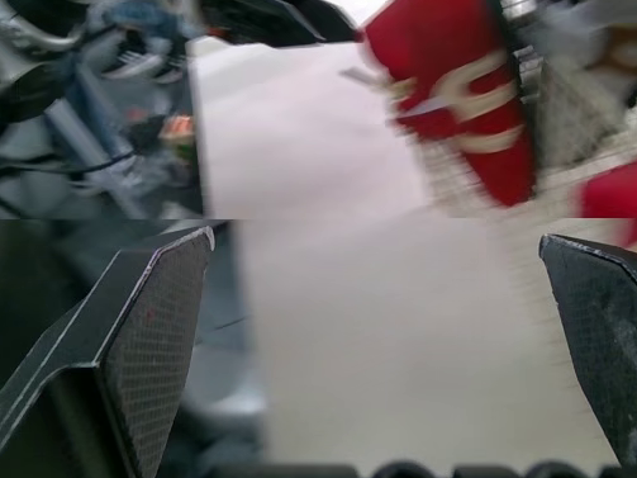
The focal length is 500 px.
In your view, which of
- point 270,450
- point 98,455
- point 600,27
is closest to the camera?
point 98,455

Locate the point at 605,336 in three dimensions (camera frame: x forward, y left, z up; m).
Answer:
(0.077, -0.046, -0.016)

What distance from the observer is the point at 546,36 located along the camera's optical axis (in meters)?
0.227

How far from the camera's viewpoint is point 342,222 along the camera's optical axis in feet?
1.314

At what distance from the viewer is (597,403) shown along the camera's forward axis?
0.080m

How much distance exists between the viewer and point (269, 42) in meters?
0.360

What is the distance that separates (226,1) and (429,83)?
0.598ft

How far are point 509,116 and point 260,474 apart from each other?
231mm

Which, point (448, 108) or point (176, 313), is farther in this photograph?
point (448, 108)

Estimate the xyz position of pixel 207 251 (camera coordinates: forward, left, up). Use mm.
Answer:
(103, 23, -2)

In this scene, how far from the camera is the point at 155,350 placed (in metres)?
0.074

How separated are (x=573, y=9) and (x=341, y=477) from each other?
0.230 m

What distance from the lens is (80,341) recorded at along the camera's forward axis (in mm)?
63

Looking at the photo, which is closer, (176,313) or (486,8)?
(176,313)

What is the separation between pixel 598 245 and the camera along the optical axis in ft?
0.280

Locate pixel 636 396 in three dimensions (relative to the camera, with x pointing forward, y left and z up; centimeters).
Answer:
(6.9, -4.6, -2.3)

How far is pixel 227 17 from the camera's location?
1.148 ft

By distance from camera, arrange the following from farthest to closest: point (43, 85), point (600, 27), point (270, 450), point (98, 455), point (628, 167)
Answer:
point (43, 85)
point (270, 450)
point (600, 27)
point (628, 167)
point (98, 455)

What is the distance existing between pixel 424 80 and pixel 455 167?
86 millimetres

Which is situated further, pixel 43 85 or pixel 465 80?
pixel 43 85

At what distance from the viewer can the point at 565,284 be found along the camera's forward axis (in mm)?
94

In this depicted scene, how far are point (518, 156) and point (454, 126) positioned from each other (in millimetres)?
42

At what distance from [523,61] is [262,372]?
0.247m
